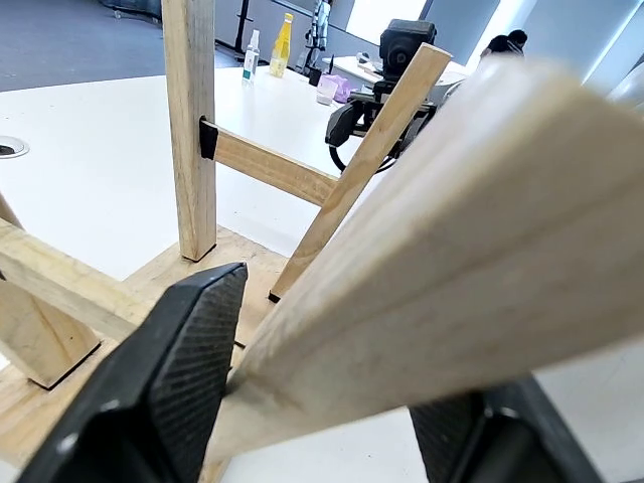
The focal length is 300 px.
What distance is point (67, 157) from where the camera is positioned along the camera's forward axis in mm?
378

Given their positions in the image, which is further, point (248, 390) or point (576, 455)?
point (248, 390)

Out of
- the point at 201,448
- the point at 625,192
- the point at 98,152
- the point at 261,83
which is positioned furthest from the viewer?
the point at 261,83

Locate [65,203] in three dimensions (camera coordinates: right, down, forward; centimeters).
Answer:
(-26.8, -5.6, 31.9)

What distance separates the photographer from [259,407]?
8.2 centimetres

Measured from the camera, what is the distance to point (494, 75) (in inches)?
1.93

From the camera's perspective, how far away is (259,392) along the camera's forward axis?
3.07 inches

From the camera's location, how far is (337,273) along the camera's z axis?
61 mm

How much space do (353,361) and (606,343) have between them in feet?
0.136

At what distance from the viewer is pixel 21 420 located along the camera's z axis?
17.2 cm

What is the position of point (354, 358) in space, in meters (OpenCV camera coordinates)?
(0.007, 0.021, 0.064)

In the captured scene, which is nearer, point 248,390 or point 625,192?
point 625,192

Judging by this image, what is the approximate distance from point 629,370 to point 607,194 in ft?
0.569

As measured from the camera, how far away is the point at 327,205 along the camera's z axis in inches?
9.23

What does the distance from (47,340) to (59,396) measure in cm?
4.0

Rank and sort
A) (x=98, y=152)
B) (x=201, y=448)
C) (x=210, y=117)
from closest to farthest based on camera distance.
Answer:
(x=201, y=448) < (x=210, y=117) < (x=98, y=152)

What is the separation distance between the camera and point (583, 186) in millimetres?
37

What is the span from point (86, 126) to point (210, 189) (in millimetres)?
320

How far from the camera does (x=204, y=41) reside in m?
0.205

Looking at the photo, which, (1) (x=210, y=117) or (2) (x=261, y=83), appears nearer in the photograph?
(1) (x=210, y=117)

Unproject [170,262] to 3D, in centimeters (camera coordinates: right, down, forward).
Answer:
(-14.6, 0.5, 29.4)

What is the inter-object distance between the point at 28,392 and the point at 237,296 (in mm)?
196

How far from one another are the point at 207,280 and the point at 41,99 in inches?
23.87
